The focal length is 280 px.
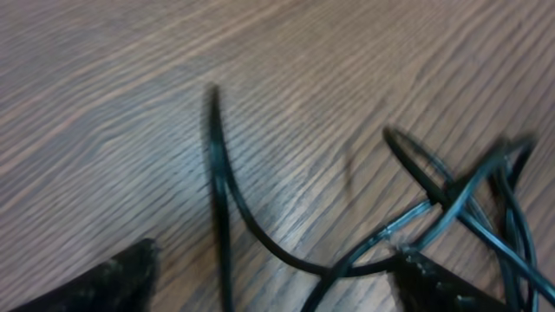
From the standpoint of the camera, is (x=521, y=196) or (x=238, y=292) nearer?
(x=238, y=292)

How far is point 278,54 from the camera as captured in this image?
0.595ft

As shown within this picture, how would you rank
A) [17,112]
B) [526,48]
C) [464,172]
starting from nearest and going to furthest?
[17,112], [464,172], [526,48]

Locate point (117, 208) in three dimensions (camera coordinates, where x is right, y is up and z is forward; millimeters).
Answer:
(-83, -27, 144)

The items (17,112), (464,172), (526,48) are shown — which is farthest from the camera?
(526,48)

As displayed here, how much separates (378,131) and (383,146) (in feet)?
0.04

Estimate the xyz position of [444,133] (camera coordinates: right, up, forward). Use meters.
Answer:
(0.114, 0.016, 0.193)

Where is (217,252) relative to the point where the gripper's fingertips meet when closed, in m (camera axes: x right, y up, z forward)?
(-0.031, -0.017, 0.054)

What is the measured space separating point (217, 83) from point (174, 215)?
0.08 m

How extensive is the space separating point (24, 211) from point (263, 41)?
15.9cm

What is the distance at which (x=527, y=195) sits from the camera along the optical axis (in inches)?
7.68

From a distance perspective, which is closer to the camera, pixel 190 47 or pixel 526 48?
pixel 190 47

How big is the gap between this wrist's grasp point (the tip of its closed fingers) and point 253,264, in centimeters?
6.2

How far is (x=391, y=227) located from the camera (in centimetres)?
17.1

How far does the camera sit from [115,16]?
0.545 feet

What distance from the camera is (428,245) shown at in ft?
0.57

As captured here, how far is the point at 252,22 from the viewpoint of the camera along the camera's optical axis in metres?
0.18

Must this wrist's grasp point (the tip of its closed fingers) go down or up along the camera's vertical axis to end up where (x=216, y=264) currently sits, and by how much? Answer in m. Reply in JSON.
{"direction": "down", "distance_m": 0.023}

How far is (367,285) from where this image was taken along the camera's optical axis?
16.0 cm

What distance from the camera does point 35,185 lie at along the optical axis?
0.14m

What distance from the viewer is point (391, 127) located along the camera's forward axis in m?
0.19

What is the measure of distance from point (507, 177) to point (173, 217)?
221mm

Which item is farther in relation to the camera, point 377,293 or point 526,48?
point 526,48

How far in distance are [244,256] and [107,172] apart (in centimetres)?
8.5

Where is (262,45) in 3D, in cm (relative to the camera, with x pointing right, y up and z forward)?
(-1.0, 7.1, 18.0)

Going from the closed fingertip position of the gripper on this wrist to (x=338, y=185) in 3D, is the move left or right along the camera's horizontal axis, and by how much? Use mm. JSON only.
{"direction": "right", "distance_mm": 37}

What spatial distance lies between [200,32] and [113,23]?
5.0 centimetres
